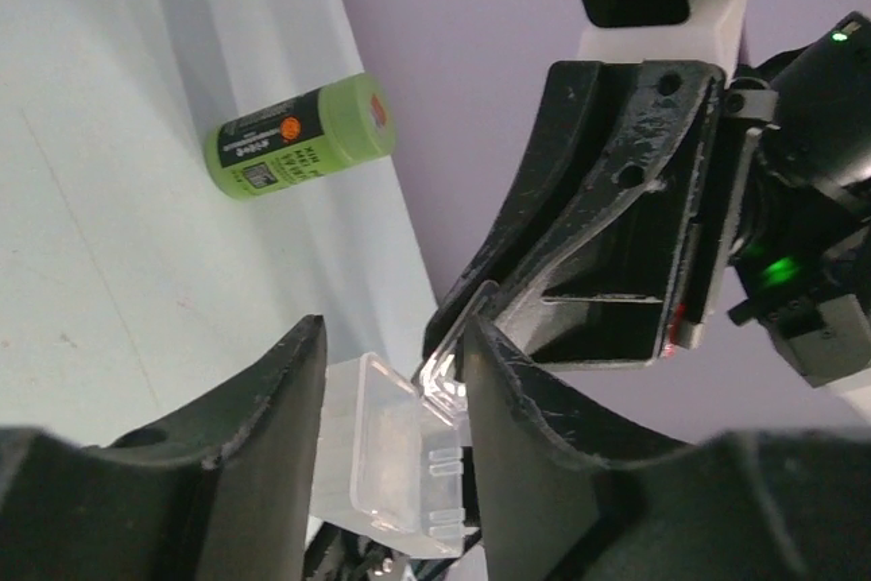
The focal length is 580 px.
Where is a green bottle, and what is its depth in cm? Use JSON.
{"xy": [321, 132], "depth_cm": 32.5}
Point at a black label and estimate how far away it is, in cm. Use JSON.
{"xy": [282, 126], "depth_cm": 33.2}
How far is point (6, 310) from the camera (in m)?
0.221
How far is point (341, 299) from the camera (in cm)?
47.7
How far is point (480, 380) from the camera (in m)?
0.112
